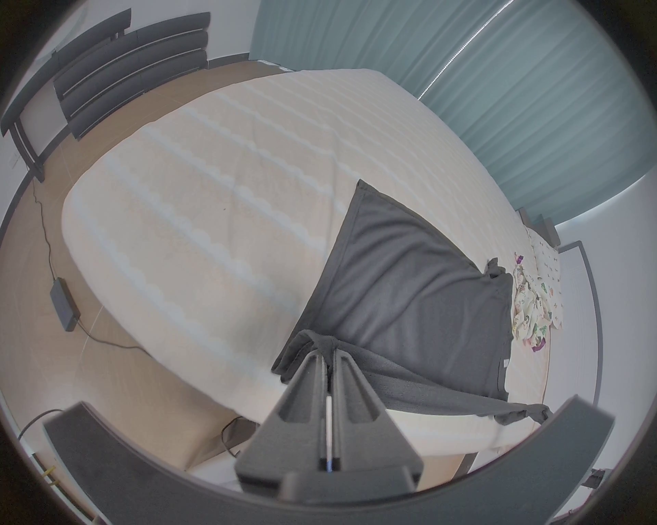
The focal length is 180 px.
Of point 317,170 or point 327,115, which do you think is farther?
point 327,115

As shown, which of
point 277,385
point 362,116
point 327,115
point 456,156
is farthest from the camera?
point 456,156

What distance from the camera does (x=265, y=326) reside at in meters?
0.171

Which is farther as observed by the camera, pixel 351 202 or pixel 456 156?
pixel 456 156

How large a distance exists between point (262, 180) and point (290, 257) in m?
0.115

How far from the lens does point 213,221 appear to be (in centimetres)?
17.9

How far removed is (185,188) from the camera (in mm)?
175

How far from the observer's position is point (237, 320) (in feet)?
0.530

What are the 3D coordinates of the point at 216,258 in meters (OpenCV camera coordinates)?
(-0.117, -0.004, 0.170)

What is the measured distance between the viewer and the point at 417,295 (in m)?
0.253

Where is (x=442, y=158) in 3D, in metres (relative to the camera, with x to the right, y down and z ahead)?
(0.404, -0.362, 0.499)

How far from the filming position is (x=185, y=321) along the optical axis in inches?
5.57

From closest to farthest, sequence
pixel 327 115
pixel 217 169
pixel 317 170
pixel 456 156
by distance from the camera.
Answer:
pixel 217 169 → pixel 317 170 → pixel 327 115 → pixel 456 156

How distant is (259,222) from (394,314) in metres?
0.209

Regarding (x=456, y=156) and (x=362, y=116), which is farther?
(x=456, y=156)

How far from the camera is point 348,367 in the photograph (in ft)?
0.246

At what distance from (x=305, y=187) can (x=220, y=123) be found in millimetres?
196

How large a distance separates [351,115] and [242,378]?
55.3 centimetres

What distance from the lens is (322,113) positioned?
1.064 feet

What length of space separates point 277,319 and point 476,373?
1.337ft

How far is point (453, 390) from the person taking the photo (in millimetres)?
224

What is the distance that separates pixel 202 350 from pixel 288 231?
15.9 centimetres

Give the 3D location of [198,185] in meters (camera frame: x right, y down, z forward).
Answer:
(-0.161, -0.096, 0.183)
